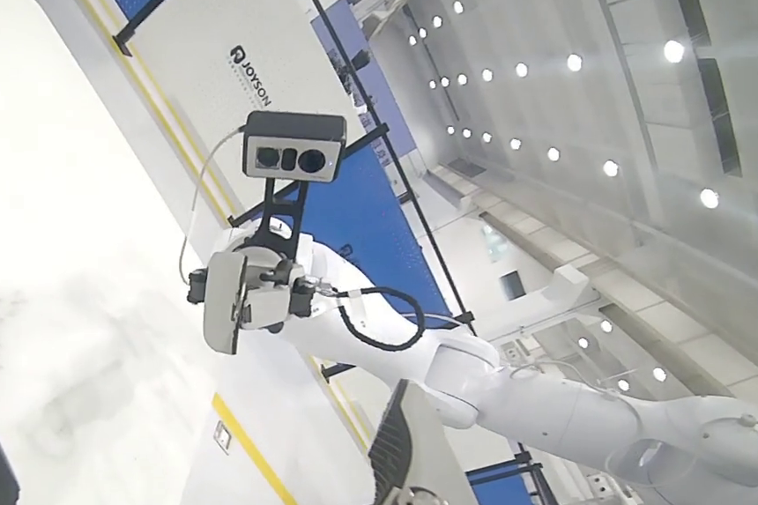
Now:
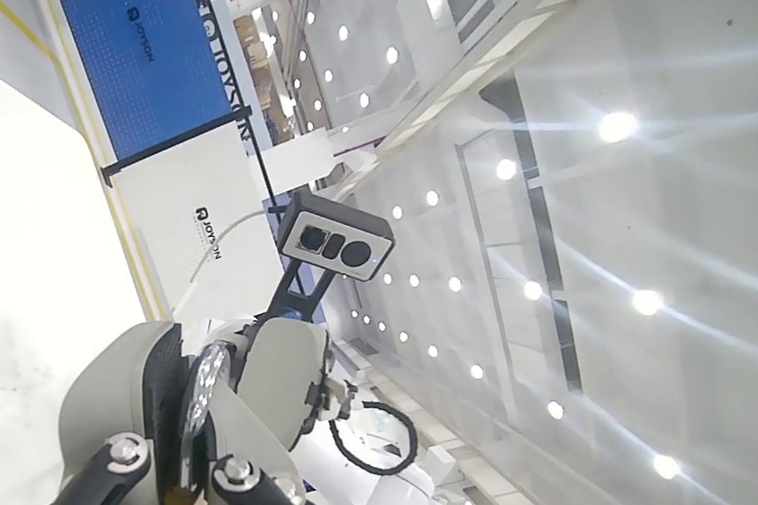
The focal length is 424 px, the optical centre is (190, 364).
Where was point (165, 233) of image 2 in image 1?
[202, 93]
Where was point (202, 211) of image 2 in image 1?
[237, 51]
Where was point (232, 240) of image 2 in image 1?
[281, 79]
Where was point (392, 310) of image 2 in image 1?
[498, 114]
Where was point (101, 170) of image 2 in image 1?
[113, 39]
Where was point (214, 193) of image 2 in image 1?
[248, 25]
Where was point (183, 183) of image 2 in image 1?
[209, 25]
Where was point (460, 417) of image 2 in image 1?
[593, 228]
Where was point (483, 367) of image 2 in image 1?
[618, 161]
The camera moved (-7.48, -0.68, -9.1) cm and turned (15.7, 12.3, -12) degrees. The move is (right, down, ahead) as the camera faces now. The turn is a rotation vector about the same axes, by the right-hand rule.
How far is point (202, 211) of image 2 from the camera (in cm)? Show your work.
Same point in image 1: (237, 51)
Lens distortion: too large to triangulate
Depth ≈ 324.3 cm
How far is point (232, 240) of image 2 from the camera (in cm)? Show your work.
Same point in image 1: (281, 79)
Lens distortion: too large to triangulate
Depth ≈ 323.7 cm
